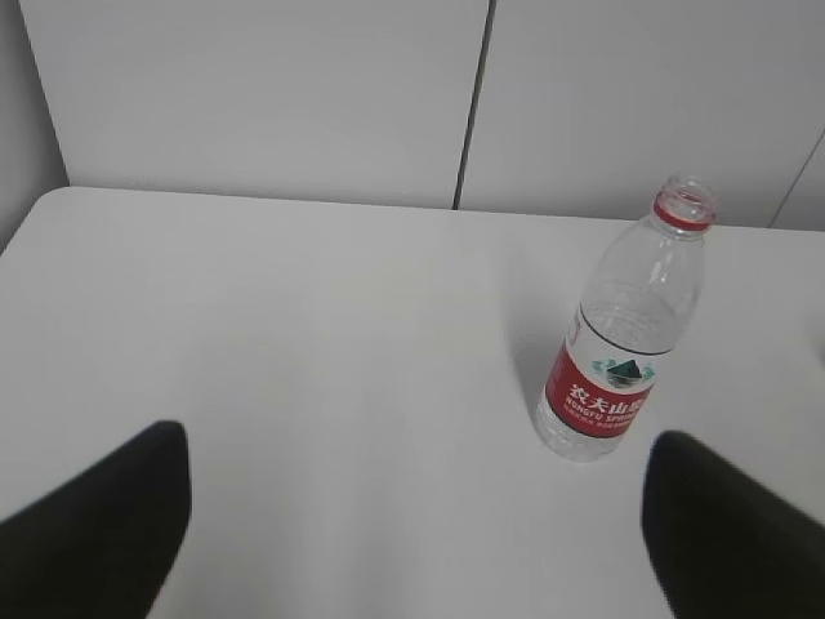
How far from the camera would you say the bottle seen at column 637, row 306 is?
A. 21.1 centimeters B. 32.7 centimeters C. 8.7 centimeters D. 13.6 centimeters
B.
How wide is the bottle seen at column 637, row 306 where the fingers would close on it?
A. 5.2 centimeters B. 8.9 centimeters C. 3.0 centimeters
A.
